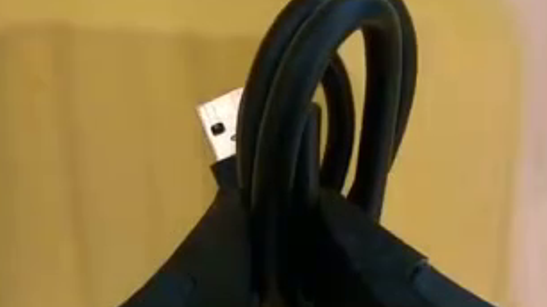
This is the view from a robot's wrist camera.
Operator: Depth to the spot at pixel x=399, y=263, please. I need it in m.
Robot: I'd say 0.078 m.
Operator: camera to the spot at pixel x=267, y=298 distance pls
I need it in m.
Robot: 0.095 m from the camera.
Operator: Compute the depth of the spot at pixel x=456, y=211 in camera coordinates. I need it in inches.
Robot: Roughly 7.1 in from the viewpoint.
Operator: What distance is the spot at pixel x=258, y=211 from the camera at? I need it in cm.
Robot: The spot at pixel x=258, y=211 sits about 9.5 cm away.
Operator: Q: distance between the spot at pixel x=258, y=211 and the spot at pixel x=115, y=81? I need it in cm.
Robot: Best guess: 8.2 cm.
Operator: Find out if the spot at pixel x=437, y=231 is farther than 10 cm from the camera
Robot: yes
